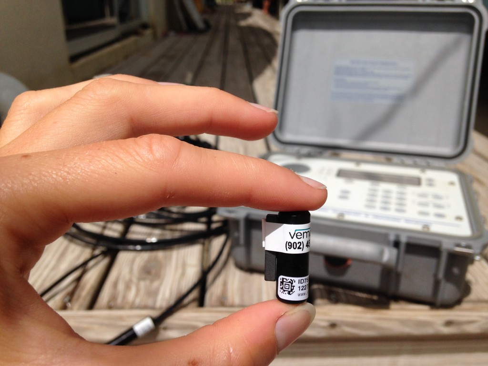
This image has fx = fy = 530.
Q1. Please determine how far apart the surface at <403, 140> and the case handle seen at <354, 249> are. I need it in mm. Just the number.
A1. 273

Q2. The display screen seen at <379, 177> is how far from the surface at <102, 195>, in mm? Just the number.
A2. 463

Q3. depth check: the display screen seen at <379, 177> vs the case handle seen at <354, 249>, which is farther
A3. display screen

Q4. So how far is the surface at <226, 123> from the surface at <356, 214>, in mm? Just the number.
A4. 235

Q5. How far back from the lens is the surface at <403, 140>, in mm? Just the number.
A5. 807

